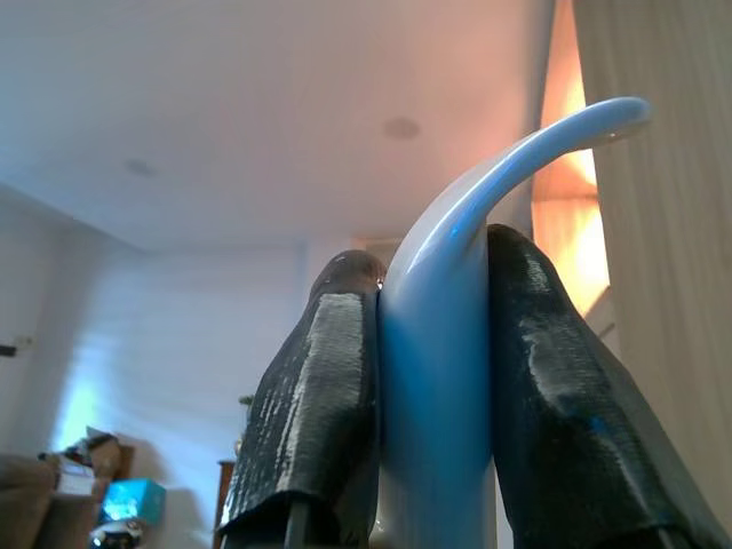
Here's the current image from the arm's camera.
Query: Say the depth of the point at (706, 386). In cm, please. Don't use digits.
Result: seventy-six centimetres
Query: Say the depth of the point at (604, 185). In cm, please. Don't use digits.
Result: eighty-eight centimetres
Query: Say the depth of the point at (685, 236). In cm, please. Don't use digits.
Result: eighty-two centimetres
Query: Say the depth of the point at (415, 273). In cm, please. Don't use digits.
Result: seven centimetres
